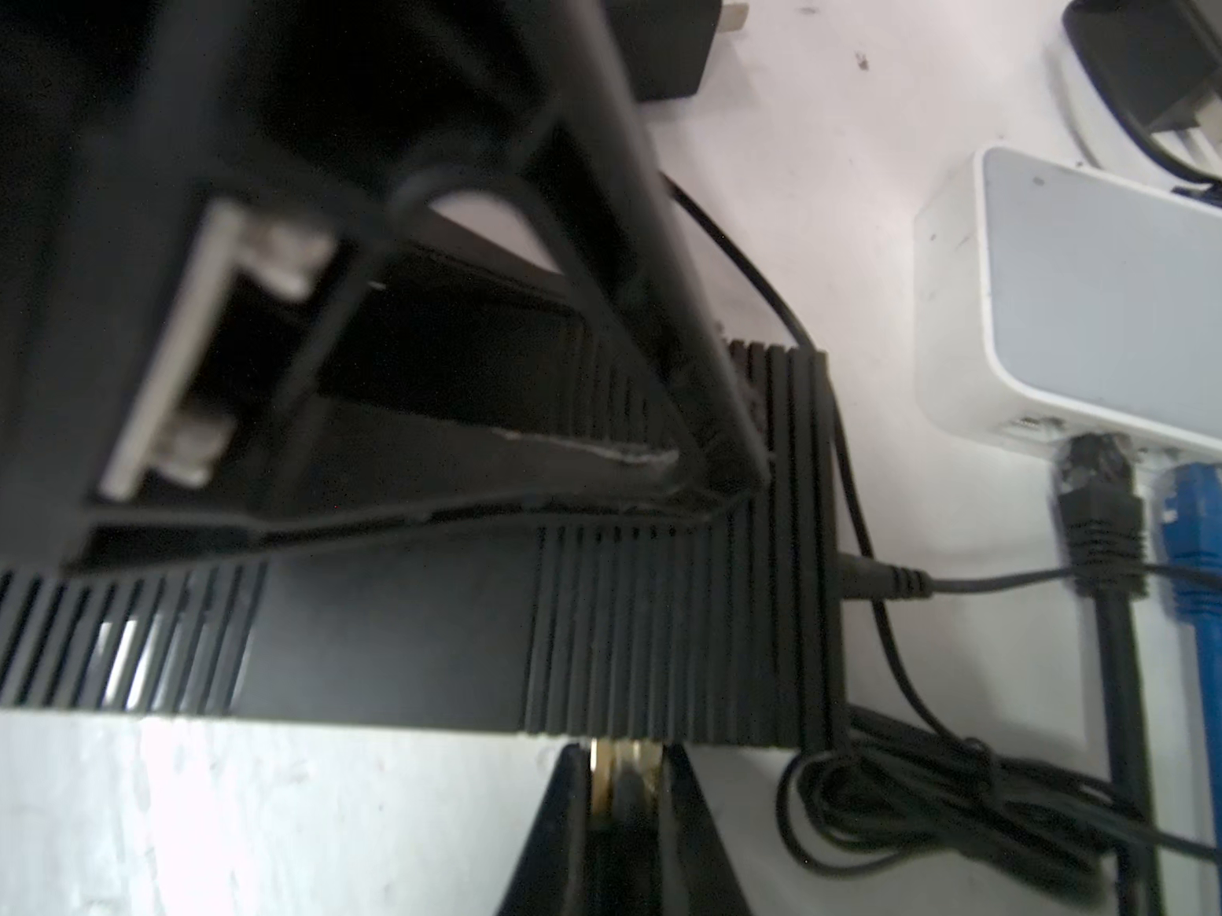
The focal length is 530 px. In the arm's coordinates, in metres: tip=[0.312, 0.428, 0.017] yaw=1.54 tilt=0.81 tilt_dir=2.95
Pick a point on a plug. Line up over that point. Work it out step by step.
Plug: at (625, 771)
Spot straight below the gripper: (615, 766)
Gap right in the picture ≈ -0.001 m
Gap up in the picture ≈ 0.001 m
Picture right, in the arm's axes = (cos(yaw), sin(yaw)) = (cos(1.54), sin(1.54)) = (0.031, 1.000)
Picture up, in the arm's axes = (-sin(yaw), cos(yaw)) = (-1.000, 0.031)
Move = gap right × picture right + gap up × picture up = -0.001 × (0.031, 1.000) + 0.001 × (-1.000, 0.031) = (-0.001, -0.001) m
New position = tip + move = (0.312, 0.428) + (-0.001, -0.001) = (0.311, 0.427) m
Length of the move = √((-0.001)² + (-0.001)²) = 0.001 m
Lined up before the move (within 0.02 m)? 0.001 < 0.02, so yes
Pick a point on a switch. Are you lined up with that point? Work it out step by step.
Switch: at (523, 622)
Spot straight below the gripper: (615, 766)
Gap right in the picture ≈ -0.018 m
Gap up in the picture ≈ 0.021 m
Picture right, in the arm's axes = (cos(yaw), sin(yaw)) = (cos(1.54), sin(1.54)) = (0.031, 1.000)
Picture up, in the arm's axes = (-sin(yaw), cos(yaw)) = (-1.000, 0.031)
Move = gap right × picture right + gap up × picture up = -0.018 × (0.031, 1.000) + 0.021 × (-1.000, 0.031) = (-0.022, -0.017) m
New position = tip + move = (0.312, 0.428) + (-0.022, -0.017) = (0.290, 0.411) m
Length of the move = √((-0.022)² + (-0.017)²) = 0.028 m
Lined up (within 0.02 m)? 0.028 ≥ 0.02, so no
